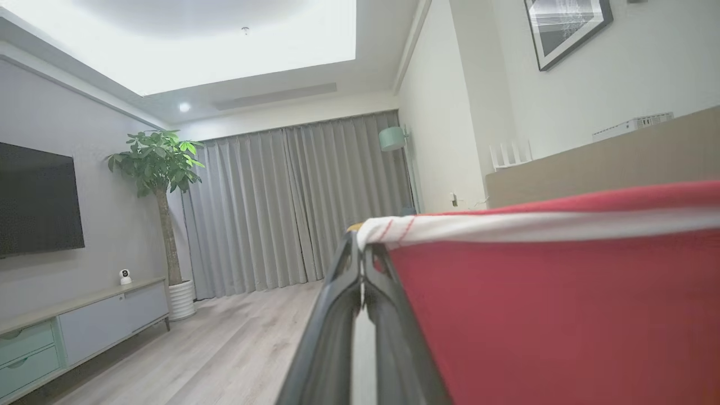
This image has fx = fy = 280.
Input: Report the depth value at the surface at [138, 196].
Output: That's 9.0 feet.
Input: Work out how far the surface at [484, 152] is from the surface at [138, 196].
Output: About 10.6 feet, straight-line.
Input: Compute the depth of the surface at [204, 379] in camera coordinates.
Output: 5.0 feet, roughly.
